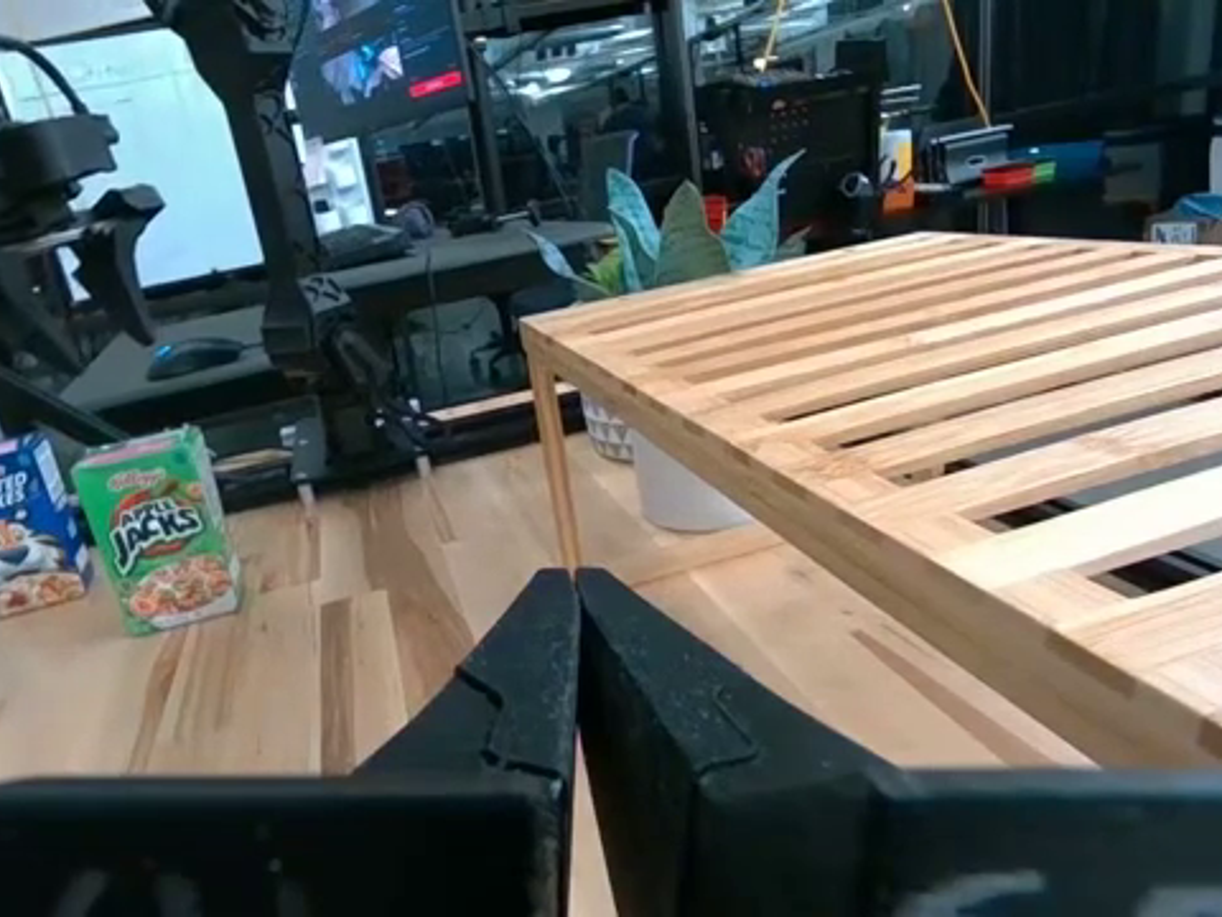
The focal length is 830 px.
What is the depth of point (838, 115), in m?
2.63
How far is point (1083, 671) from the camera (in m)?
0.12
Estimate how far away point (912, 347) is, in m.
0.28
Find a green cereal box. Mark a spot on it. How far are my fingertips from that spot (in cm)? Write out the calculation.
Where the fingertips would meet: pixel (583, 599), depth ≈ 10.9 cm
Green cereal box: pixel (143, 480), depth ≈ 52.0 cm
Ahead = object depth − fingertip depth = 52.0 − 10.9 = 41.1 cm
Right of the fingertips ≈ -23.7 cm
Down from the fingertips ≈ -0.5 cm
Distance = √(ahead² + right² + down²) = √(41.1² + (-23.7)² + (-0.5)²) = 47.4 cm
